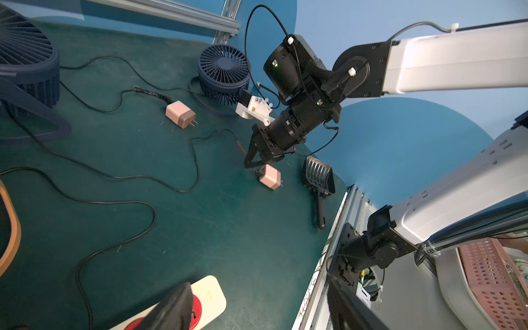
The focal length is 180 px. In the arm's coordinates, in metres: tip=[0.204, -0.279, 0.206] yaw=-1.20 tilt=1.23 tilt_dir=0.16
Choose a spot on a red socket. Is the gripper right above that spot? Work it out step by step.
Red socket: pixel (197, 310)
Where the gripper would land: (178, 316)
Error right in the image ≈ 0.014 m
Error up in the image ≈ 0.004 m
Image right, in the arm's axes = (cos(yaw), sin(yaw)) = (cos(-1.20), sin(-1.20)) = (0.362, -0.932)
Image up, in the arm's axes = (-sin(yaw), cos(yaw)) = (0.932, 0.362)
Move = error right · image right + error up · image up = 0.014 · (0.362, -0.932) + 0.004 · (0.932, 0.362) = (0.009, -0.012) m
Target = tip + move = (0.204, -0.279) + (0.009, -0.012) = (0.213, -0.291) m
Distance to move = √(0.009² + (-0.012)²) = 0.015 m
Lined up (within 0.02 m)? 0.015 < 0.02, so yes
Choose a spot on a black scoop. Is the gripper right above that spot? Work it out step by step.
Black scoop: pixel (318, 174)
Where the gripper would land: (178, 316)
Error right in the image ≈ 0.276 m
Error up in the image ≈ 0.304 m
Image right, in the arm's axes = (cos(yaw), sin(yaw)) = (cos(-1.20), sin(-1.20)) = (0.362, -0.932)
Image up, in the arm's axes = (-sin(yaw), cos(yaw)) = (0.932, 0.362)
Move = error right · image right + error up · image up = 0.276 · (0.362, -0.932) + 0.304 · (0.932, 0.362) = (0.383, -0.147) m
Target = tip + move = (0.204, -0.279) + (0.383, -0.147) = (0.587, -0.426) m
Distance to move = √(0.383² + (-0.147)²) = 0.410 m
Lined up (within 0.02 m)? 0.410 ≥ 0.02, so no
